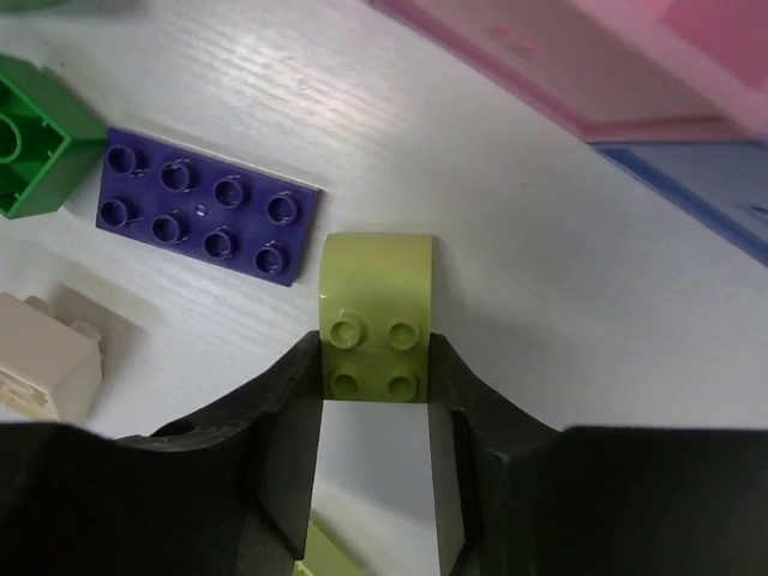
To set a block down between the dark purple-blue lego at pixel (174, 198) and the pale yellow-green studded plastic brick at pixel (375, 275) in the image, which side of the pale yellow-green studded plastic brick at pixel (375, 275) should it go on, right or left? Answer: left
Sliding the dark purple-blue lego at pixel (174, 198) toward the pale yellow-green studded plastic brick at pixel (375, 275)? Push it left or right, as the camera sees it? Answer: right
